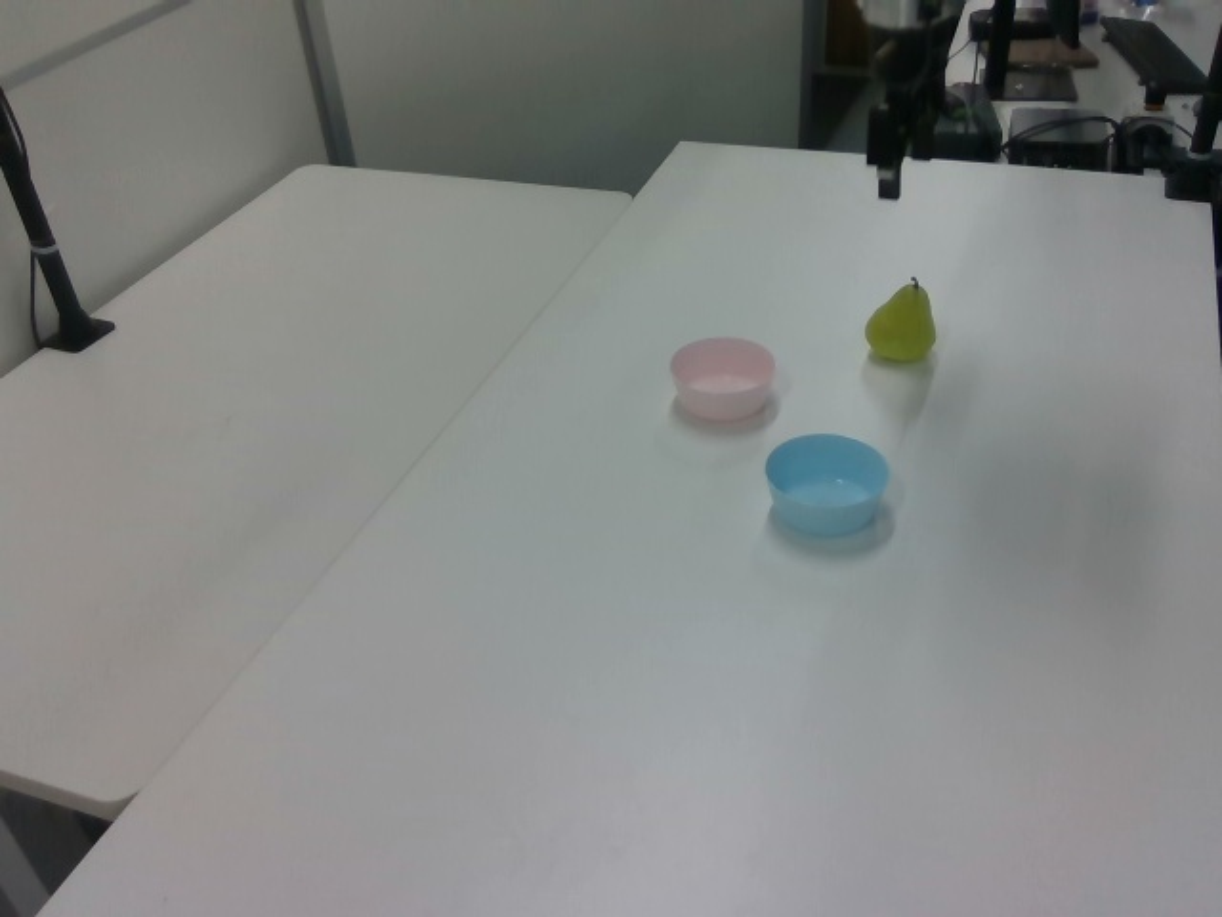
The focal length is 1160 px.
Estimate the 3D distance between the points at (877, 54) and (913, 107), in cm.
6.5
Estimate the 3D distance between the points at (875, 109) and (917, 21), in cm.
8.6
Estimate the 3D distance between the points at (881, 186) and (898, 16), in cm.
16.6
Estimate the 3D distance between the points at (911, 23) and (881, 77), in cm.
6.4
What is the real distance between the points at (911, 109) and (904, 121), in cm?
1.4
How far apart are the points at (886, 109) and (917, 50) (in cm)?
5.9
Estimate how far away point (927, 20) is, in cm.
107.1
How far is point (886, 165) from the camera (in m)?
1.13
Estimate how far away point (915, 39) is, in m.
1.09
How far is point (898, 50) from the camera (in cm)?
109.9
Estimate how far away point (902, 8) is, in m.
1.07
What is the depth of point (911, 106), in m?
1.14
